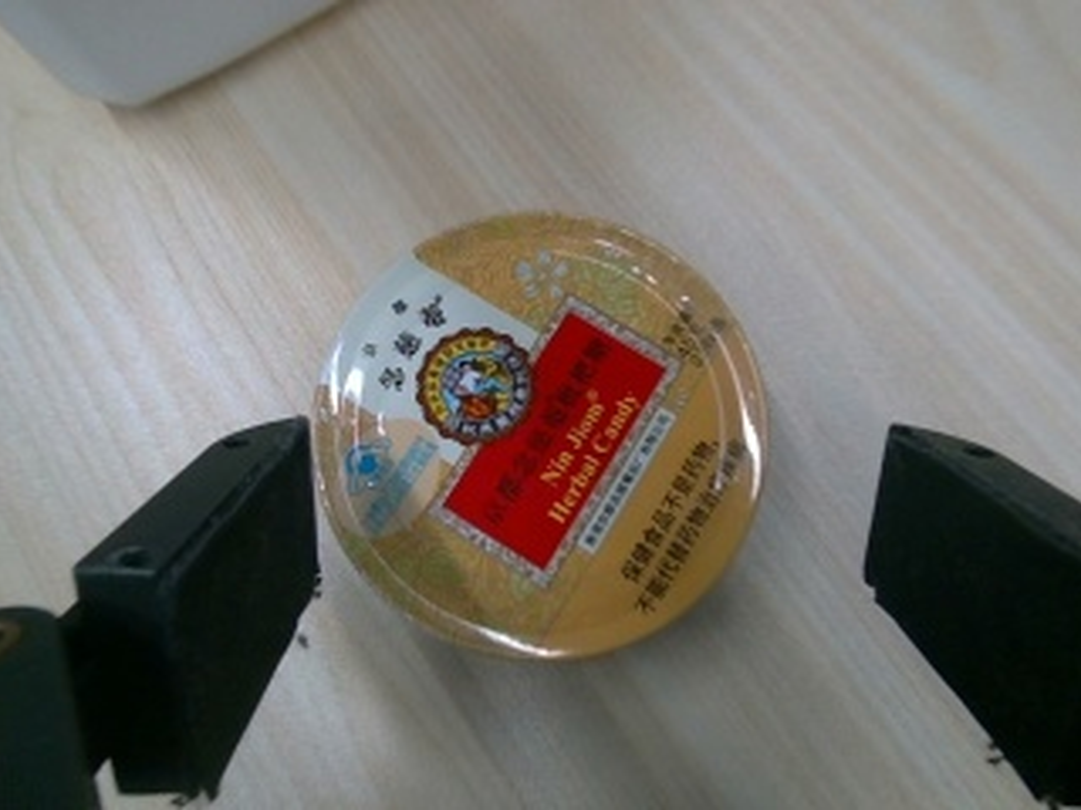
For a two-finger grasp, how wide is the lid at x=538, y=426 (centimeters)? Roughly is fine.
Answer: 7 centimeters.
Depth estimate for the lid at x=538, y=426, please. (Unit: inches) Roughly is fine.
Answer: 4 inches.
